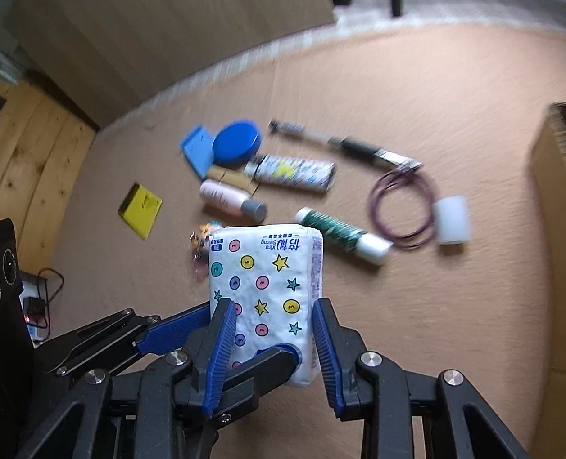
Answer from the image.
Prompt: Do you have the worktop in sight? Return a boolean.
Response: true

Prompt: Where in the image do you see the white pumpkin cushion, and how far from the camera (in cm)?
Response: I can't find the white pumpkin cushion in this picture.

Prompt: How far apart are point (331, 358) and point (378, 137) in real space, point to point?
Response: 18.6 centimeters

